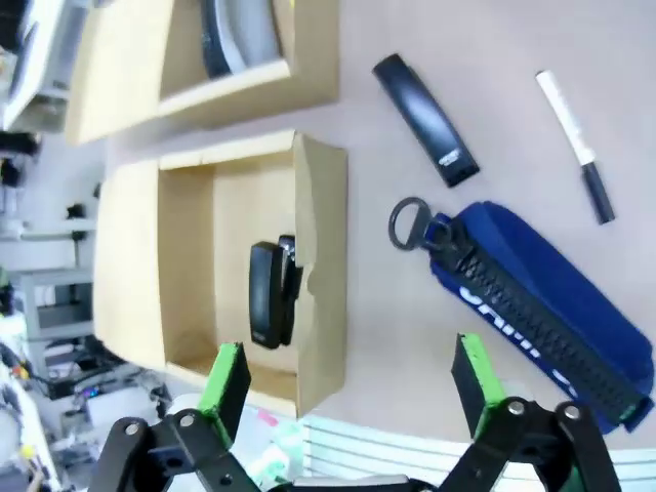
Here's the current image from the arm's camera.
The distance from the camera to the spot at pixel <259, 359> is 417 mm.
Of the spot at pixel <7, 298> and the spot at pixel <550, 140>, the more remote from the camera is the spot at pixel <7, 298>.
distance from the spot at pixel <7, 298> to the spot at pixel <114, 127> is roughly 1843 mm
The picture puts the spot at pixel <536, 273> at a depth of 233 mm.
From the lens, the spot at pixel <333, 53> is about 340 mm away.
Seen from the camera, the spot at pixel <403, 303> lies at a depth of 334 mm.
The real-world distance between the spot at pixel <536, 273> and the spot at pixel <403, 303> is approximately 131 mm.
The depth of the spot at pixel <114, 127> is 400 mm.
